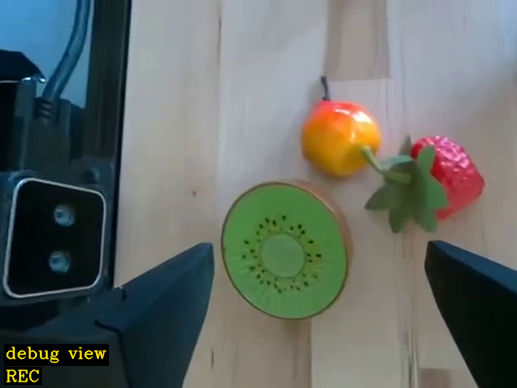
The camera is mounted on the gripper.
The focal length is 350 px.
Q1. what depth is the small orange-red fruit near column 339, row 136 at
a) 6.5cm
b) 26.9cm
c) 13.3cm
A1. c

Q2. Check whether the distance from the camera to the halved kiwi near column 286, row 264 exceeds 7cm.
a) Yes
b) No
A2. a

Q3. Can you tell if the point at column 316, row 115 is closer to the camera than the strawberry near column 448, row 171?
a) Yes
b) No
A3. b

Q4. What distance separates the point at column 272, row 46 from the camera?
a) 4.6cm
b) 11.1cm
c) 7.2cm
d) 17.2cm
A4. d

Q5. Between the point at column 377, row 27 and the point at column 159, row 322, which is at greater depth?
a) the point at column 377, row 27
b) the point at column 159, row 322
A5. a

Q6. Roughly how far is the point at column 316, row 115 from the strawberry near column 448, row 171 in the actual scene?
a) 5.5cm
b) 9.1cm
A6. a

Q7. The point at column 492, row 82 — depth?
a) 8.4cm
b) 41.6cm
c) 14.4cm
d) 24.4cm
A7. c

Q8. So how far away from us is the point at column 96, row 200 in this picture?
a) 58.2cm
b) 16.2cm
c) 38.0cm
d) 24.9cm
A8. b

